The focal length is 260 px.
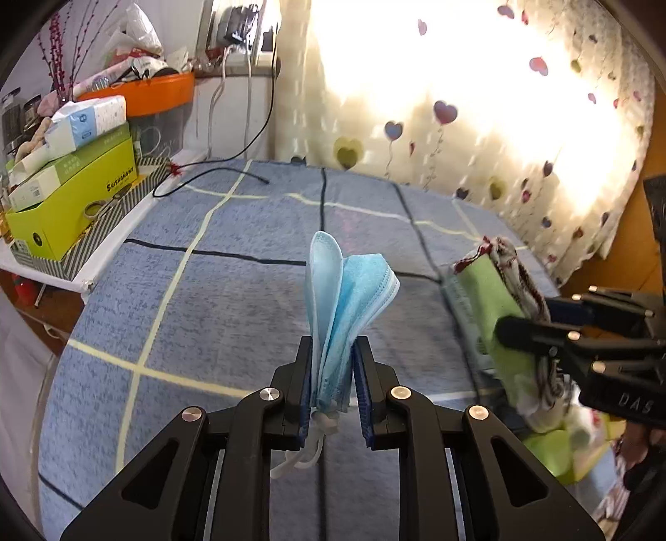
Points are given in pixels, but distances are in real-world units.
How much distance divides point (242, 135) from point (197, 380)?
0.592 meters

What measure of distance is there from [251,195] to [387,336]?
303 millimetres

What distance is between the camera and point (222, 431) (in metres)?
0.063

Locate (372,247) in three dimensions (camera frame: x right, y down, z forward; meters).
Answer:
(0.058, -0.044, 0.352)

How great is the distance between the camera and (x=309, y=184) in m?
0.450

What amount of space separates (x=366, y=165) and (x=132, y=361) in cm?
55.4

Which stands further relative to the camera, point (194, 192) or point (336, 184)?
point (336, 184)

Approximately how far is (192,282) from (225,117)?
50.3 centimetres

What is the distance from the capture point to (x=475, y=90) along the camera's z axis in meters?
0.424

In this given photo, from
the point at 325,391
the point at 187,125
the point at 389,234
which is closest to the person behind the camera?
the point at 325,391

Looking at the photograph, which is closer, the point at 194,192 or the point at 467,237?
the point at 194,192

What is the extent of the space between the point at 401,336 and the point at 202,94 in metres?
0.675

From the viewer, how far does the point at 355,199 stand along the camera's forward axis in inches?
17.55

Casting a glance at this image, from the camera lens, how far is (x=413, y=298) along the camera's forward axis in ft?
0.971

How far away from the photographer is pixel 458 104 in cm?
46.9

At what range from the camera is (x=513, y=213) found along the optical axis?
27.25 inches

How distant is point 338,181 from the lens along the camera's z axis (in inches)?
18.99

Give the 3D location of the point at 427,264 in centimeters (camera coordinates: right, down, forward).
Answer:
(13.9, -2.1, 35.0)

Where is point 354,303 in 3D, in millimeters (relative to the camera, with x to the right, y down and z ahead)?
(11, 11, 117)

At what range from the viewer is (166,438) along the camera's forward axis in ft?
0.169

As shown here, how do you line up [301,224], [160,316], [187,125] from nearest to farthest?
[160,316]
[301,224]
[187,125]

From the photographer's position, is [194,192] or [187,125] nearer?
[194,192]

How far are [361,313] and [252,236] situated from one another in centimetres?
24.0
